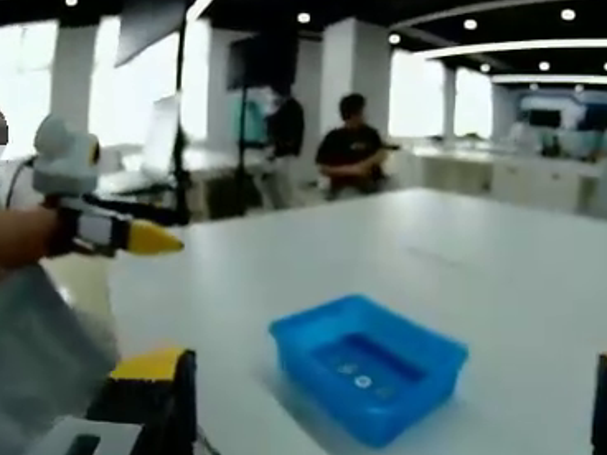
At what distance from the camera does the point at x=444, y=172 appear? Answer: Depth: 323.3 cm.
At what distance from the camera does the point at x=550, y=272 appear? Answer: Depth: 51.9 cm.
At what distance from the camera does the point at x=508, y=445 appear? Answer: Depth: 21.8 cm.
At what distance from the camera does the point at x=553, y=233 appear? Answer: Depth: 71.3 cm.
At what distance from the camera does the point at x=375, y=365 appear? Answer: Depth: 35.8 cm.
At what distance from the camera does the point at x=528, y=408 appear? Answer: Depth: 25.3 cm.
